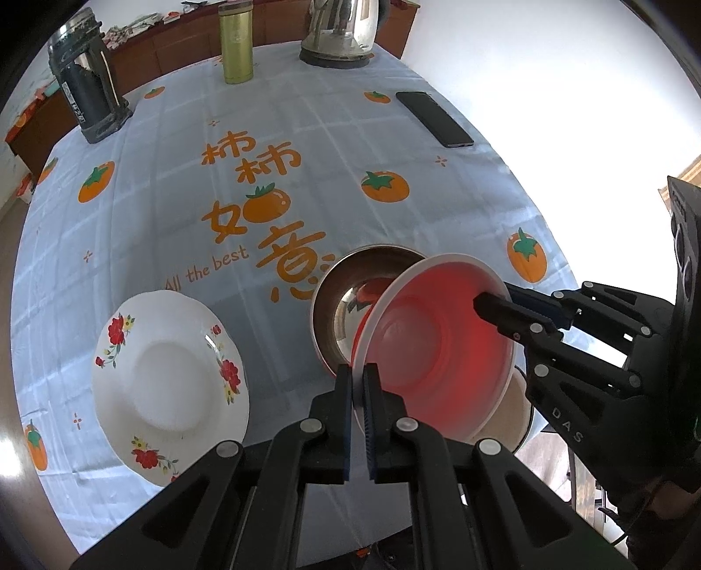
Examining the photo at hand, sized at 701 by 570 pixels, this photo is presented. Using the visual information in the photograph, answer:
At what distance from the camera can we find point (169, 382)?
201 millimetres

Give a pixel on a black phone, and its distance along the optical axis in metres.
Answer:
(433, 118), 0.377 metres

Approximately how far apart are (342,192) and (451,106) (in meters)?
0.360

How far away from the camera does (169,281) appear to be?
0.794 feet

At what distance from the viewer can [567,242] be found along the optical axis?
1166mm

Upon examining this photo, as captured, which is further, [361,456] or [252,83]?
[252,83]

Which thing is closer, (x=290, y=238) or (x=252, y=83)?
(x=290, y=238)

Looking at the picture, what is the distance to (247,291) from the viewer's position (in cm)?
25.3

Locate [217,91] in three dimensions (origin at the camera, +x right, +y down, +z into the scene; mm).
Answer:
(-257, -396, 341)

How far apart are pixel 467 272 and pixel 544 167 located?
63.66 inches

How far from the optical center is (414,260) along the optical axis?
22.6 centimetres

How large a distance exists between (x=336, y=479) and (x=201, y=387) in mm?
193

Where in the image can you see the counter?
[175,219]

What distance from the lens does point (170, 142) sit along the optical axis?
29.4 cm

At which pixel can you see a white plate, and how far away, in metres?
(171,386), 0.200 metres

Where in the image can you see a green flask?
(236, 44)

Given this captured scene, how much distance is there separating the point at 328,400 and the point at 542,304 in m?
0.129

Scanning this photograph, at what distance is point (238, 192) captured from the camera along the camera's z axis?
283mm

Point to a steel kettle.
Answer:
[339, 31]

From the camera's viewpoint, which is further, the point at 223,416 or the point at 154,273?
the point at 154,273

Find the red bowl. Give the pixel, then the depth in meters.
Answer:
(438, 346), 0.177 meters

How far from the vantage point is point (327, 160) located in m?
0.315

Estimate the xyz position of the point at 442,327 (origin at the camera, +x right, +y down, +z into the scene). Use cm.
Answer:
(6.0, 1.7, 17.6)
